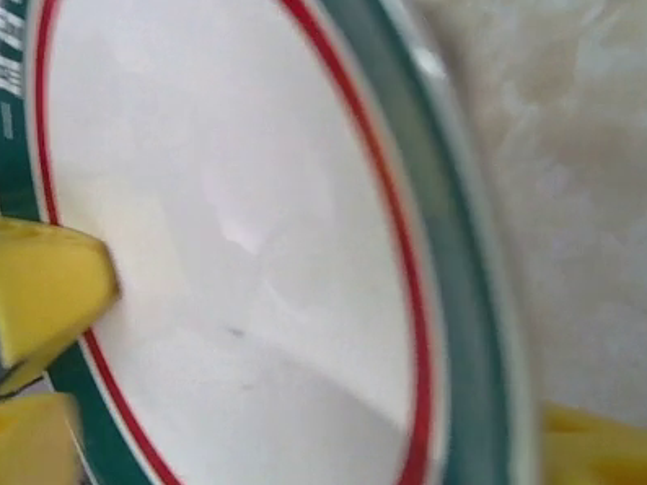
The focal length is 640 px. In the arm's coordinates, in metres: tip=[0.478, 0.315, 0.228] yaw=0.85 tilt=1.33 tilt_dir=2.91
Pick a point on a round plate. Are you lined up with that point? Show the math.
Round plate: at (212, 93)
Spot straight below the gripper: (340, 432)
Offset right in the image ≈ 0.009 m (as if seen from straight overhead; perspective puts the point's pixel left of the landing spot)
Offset up in the image ≈ 0.050 m
Image right, in the arm's axes = (cos(yaw), sin(yaw)) = (cos(0.85), sin(0.85)) = (0.660, 0.751)
Image up, in the arm's axes = (-sin(yaw), cos(yaw)) = (-0.751, 0.660)
Move = offset right × image right + offset up × image up = 0.009 × (0.660, 0.751) + 0.050 × (-0.751, 0.660) = (-0.032, 0.040) m
Goal = tip + move = (0.478, 0.315) + (-0.032, 0.040) = (0.446, 0.355) m
Length of the move = √((-0.032)² + 0.040²) = 0.051 m
Lined up (within 0.02 m)? 0.051 ≥ 0.02, so no
